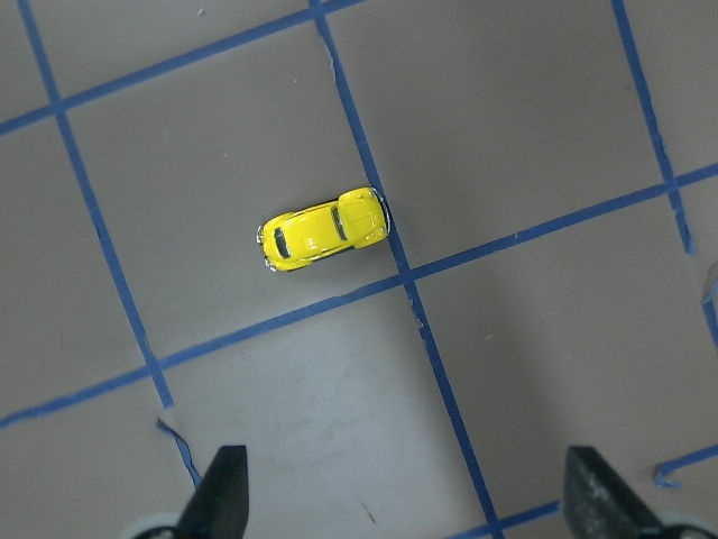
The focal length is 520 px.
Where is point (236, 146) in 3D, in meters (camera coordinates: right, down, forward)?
(-0.098, -0.094, 0.399)

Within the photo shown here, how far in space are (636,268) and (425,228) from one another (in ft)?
0.547

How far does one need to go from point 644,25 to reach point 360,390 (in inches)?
13.78

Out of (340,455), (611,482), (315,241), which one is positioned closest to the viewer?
(611,482)

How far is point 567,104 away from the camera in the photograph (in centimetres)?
39.3

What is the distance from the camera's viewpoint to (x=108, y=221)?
40.9 centimetres

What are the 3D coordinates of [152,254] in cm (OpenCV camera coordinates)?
(-16.7, -1.1, 40.9)

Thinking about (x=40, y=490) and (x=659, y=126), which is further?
(x=40, y=490)

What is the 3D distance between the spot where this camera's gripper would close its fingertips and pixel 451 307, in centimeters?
25.7

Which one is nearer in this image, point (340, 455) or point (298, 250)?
point (298, 250)

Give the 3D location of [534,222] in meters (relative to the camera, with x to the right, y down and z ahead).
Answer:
(0.132, -0.035, 0.401)

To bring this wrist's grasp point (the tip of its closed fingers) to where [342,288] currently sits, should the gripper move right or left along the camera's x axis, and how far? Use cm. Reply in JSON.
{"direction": "left", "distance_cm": 2.9}

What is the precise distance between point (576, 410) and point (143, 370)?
349 mm

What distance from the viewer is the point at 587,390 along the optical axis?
0.413 metres

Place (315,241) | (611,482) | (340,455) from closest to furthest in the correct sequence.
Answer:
(611,482)
(315,241)
(340,455)

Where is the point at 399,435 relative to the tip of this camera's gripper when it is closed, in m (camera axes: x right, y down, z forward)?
(0.017, 0.075, 0.257)

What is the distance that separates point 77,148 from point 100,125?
0.026m

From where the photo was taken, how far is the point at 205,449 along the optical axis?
0.423 meters

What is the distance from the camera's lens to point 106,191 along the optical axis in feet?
1.339

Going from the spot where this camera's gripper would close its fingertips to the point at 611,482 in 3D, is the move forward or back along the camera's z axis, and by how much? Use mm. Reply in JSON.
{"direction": "back", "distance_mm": 38}

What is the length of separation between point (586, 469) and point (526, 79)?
13.01 inches

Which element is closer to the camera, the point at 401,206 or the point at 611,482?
the point at 611,482

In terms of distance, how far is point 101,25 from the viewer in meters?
0.405

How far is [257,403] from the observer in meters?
0.418

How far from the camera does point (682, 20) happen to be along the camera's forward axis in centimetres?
38.4

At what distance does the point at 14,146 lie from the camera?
0.410 metres

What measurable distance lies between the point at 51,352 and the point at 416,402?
0.296 m
